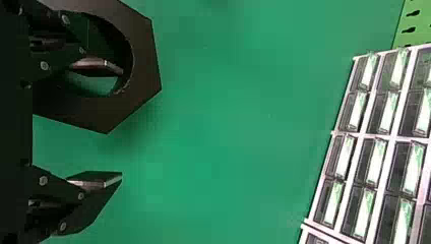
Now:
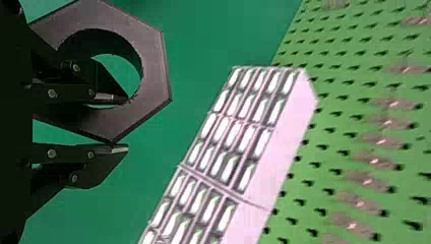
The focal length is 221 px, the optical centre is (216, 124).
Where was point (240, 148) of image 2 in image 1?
out of view
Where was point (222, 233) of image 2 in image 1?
out of view
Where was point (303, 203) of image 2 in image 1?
out of view
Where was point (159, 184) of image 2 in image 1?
out of view
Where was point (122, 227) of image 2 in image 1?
out of view
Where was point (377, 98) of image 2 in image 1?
out of view
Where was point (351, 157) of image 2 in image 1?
out of view
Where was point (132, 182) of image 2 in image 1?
out of view
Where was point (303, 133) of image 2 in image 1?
out of view
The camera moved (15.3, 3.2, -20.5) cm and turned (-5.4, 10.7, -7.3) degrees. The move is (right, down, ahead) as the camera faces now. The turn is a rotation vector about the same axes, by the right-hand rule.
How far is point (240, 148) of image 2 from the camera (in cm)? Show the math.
Same point in image 1: out of view, so can't triangulate
Depth ≈ 50.4 cm
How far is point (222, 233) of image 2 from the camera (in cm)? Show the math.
Same point in image 1: out of view, so can't triangulate
Depth ≈ 43.6 cm
